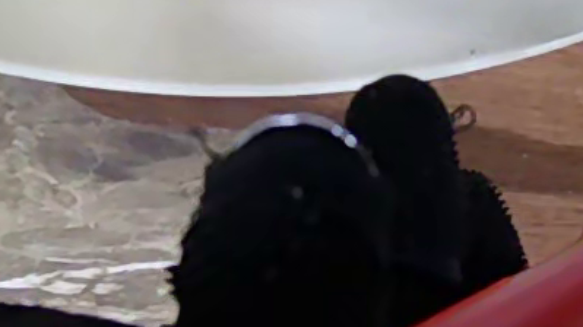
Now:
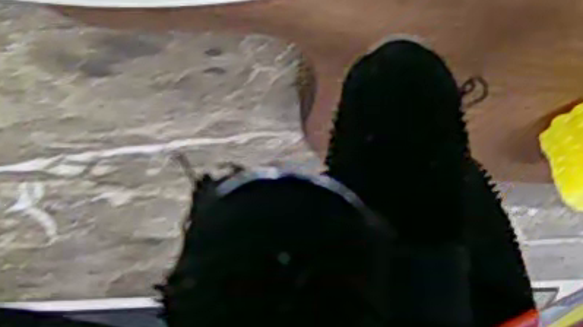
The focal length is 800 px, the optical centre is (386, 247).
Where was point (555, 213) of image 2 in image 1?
out of view
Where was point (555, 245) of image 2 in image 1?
out of view
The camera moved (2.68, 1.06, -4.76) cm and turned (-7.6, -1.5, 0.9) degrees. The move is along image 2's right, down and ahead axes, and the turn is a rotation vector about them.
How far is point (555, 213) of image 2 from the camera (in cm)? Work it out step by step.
Same point in image 1: out of view, so can't triangulate
Depth by eye ≈ 47.9 cm
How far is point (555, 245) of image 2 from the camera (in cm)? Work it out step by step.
Same point in image 1: out of view, so can't triangulate
Depth by eye ≈ 53.4 cm
